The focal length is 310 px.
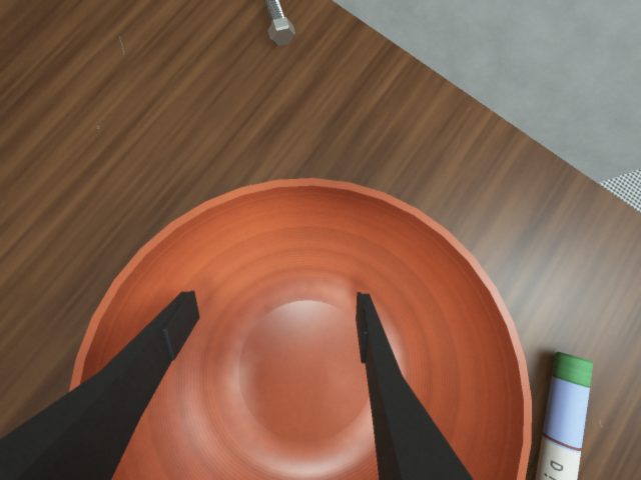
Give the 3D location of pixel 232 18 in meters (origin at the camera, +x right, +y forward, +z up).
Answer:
(-0.050, 0.176, 0.127)

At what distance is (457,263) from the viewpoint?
125 mm

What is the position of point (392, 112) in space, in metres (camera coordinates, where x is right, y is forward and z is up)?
(0.040, 0.174, 0.072)

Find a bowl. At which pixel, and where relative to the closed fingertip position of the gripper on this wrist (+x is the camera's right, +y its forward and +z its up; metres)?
(298, 340), offset (0.007, 0.026, -0.023)

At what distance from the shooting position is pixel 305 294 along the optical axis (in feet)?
0.503

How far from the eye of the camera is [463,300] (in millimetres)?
131

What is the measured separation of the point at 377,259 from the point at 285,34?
0.131 meters

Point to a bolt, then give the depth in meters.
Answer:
(279, 24), 0.163 meters

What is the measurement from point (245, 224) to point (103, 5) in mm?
158

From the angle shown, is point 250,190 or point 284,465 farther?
point 284,465

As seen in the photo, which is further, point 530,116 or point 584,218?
point 530,116

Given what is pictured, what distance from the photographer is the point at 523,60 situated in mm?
482

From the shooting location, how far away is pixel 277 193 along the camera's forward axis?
4.84 inches

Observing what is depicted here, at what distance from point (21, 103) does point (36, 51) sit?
0.101 feet

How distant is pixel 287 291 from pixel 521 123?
24.78 inches

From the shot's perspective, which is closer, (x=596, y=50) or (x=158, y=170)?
(x=158, y=170)

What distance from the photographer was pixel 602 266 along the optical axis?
0.168m

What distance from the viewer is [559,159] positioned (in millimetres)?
176

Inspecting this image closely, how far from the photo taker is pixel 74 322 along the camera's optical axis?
0.150 metres
